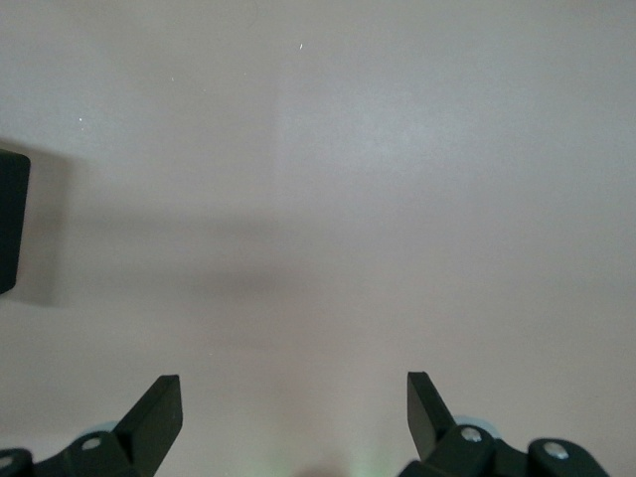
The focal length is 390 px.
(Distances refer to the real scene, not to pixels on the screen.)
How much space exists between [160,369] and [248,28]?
566 millimetres

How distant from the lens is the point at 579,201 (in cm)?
60.7

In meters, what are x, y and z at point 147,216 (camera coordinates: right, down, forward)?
(-0.275, -0.038, 0.609)

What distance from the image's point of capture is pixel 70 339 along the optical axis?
0.645 metres

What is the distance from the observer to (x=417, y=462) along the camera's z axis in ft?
0.295

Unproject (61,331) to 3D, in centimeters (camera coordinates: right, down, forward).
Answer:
(-43.7, 15.4, 64.2)

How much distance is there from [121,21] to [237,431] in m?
0.686

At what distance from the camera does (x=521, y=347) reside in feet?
2.134

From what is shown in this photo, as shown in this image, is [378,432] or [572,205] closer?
[572,205]

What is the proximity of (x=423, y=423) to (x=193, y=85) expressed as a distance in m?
0.581

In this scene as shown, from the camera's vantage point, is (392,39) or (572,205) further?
(572,205)

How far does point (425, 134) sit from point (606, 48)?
291 millimetres

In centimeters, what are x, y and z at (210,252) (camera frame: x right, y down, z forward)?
(-17.8, 2.1, 62.0)

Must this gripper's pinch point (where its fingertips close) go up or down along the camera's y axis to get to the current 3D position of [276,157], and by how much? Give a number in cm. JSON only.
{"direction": "up", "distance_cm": 18.7}

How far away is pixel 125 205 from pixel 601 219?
2.496ft

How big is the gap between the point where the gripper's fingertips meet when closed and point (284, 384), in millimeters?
534

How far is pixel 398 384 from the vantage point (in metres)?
0.662

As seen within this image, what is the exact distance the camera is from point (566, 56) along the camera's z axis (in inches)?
22.37

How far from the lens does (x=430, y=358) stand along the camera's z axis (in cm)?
65.4

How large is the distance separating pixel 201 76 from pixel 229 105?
0.193 ft

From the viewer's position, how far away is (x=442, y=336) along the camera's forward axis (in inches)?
25.46

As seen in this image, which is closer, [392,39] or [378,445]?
[392,39]

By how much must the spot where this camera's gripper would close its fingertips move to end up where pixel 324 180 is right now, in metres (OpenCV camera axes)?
(0.017, -0.153, 0.437)

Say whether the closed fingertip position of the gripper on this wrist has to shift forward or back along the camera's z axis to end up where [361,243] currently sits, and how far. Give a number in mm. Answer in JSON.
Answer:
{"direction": "forward", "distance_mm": 455}

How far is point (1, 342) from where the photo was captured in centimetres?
64.5
